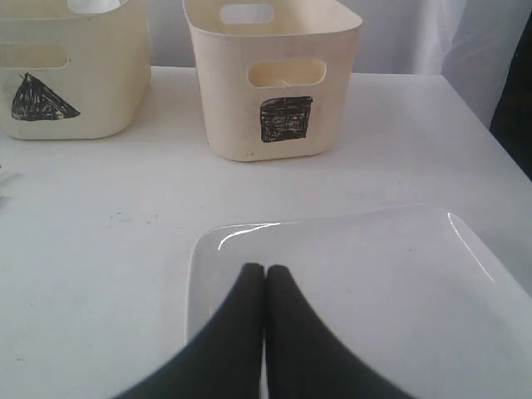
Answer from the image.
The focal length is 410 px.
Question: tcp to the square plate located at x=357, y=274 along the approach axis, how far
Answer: Estimated 19.1 centimeters.

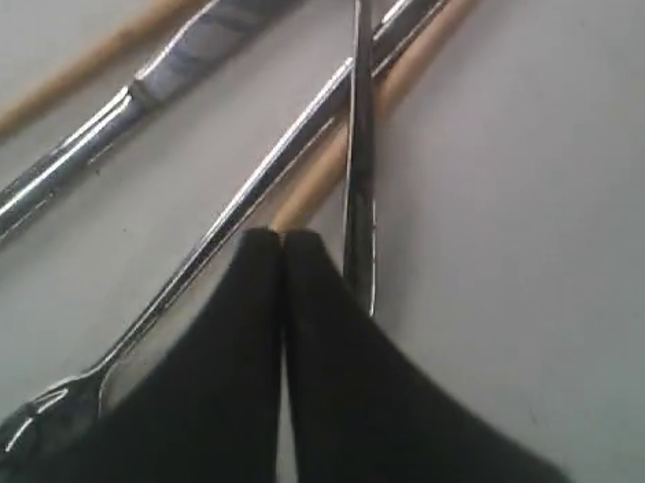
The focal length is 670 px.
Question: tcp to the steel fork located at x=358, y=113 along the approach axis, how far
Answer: Estimated 8.7 centimeters.

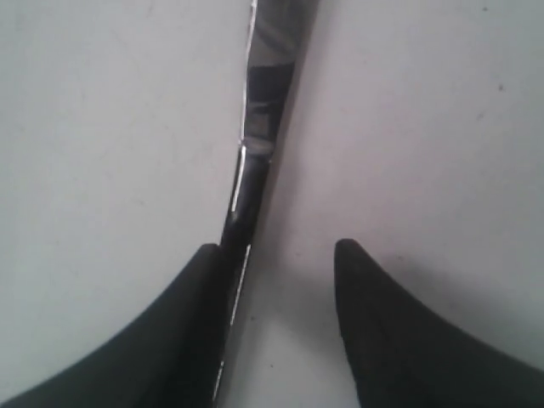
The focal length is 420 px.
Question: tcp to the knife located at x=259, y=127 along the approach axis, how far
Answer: Estimated 2.2 centimeters.

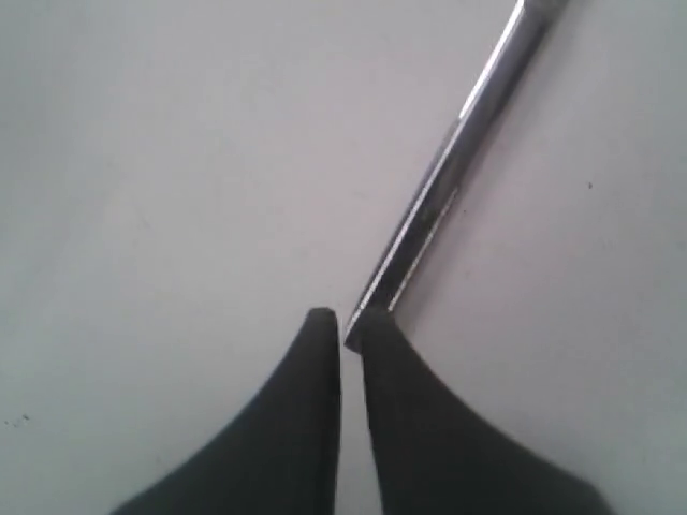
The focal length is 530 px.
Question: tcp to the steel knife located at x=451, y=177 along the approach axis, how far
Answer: Estimated 5.5 centimeters.

